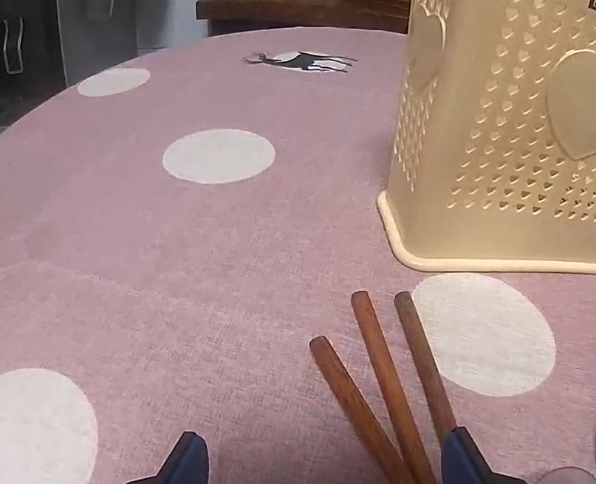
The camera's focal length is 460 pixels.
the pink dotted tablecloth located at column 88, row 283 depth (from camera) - 0.193 m
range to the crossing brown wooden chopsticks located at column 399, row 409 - 0.150 m
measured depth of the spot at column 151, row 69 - 0.408 m
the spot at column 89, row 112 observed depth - 0.336 m
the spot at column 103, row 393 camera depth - 0.151 m
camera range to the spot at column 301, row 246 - 0.216 m
